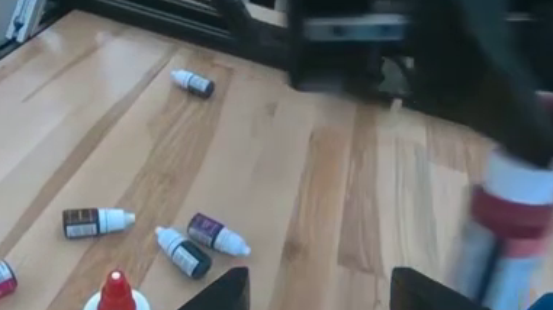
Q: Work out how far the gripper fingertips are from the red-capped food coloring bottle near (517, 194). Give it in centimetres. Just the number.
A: 10.8
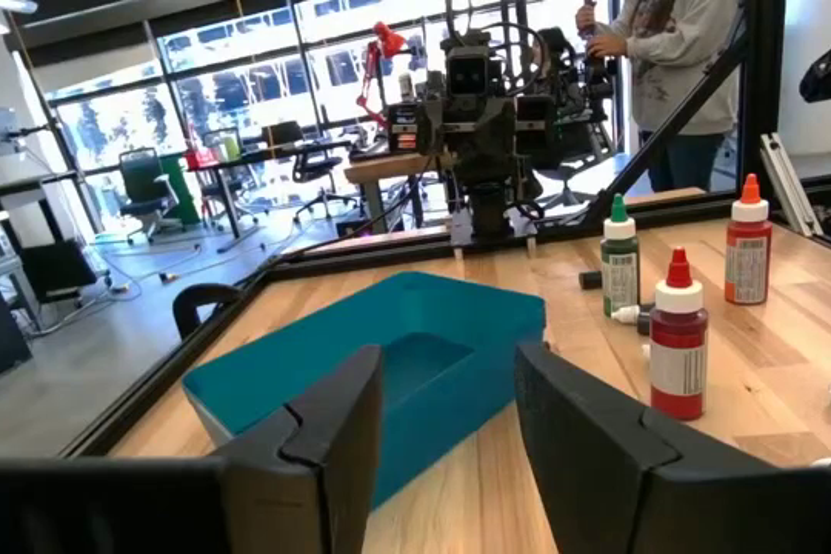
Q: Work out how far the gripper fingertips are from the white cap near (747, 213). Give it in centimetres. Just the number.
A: 44.7
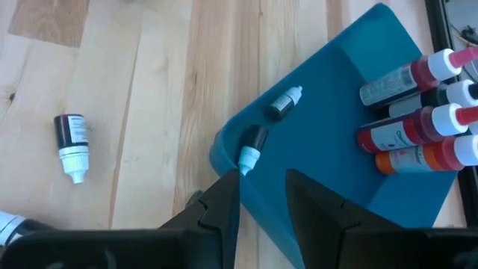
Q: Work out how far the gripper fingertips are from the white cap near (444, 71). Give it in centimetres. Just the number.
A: 23.0
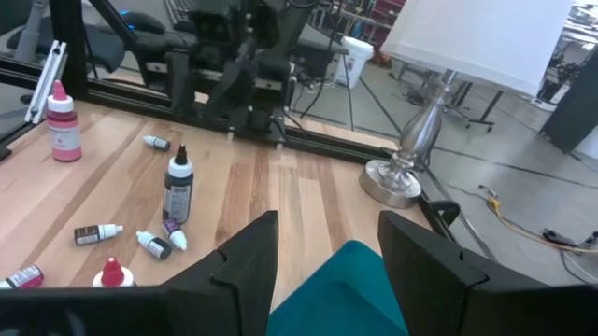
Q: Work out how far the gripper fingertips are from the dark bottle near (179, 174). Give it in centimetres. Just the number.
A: 30.6
